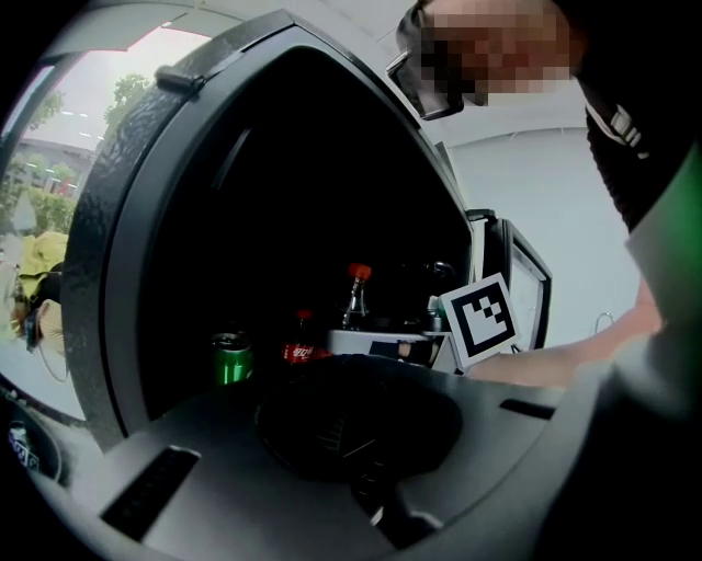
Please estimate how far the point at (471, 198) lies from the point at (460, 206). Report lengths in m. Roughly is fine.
Roughly 1.68 metres in a straight line.
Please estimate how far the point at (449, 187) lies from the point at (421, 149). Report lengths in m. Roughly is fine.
Roughly 0.06 metres in a straight line.
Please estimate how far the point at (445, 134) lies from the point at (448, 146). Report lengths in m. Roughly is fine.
Roughly 0.15 metres in a straight line.
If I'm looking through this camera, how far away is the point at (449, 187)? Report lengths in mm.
About 154 millimetres from the camera.
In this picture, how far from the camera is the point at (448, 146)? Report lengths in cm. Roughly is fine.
It's about 143 centimetres away.
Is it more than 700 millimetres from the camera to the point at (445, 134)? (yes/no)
yes
